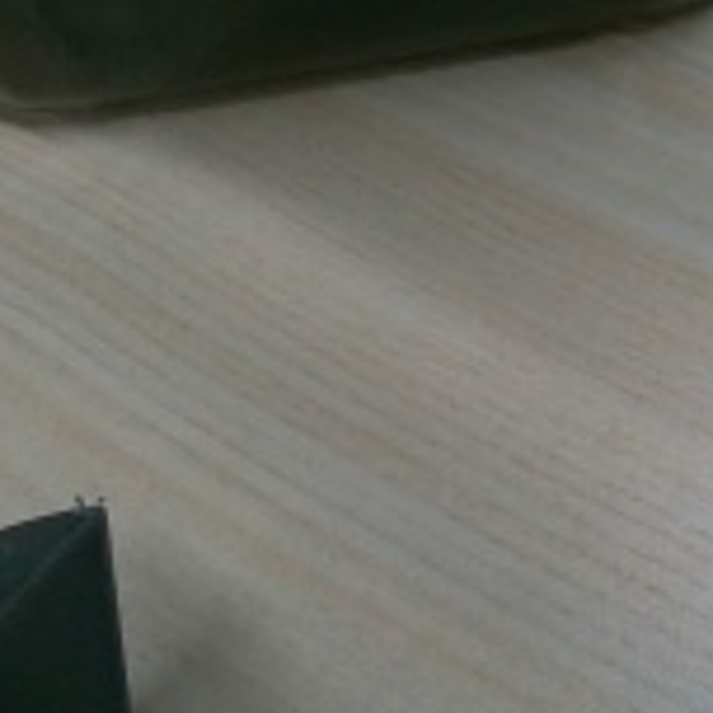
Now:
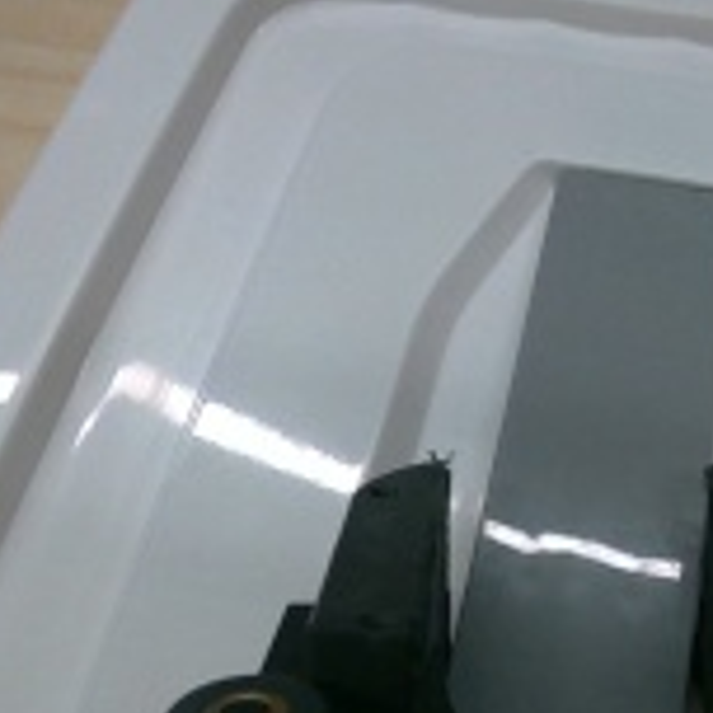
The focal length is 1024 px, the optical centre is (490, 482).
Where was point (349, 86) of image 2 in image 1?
out of view
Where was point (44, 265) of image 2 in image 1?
out of view
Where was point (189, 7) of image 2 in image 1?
out of view
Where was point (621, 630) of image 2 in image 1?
out of view
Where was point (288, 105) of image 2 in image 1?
out of view
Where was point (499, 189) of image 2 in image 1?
out of view
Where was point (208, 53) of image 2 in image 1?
out of view
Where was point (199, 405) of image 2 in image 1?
out of view
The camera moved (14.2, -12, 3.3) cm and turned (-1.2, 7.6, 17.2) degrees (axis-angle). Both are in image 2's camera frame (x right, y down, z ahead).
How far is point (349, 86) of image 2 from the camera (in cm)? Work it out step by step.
Match in image 1: out of view, so can't triangulate
Estimated depth ≈ 15.8 cm
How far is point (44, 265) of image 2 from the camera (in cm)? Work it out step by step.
Match in image 1: out of view, so can't triangulate
Estimated depth ≈ 14.2 cm
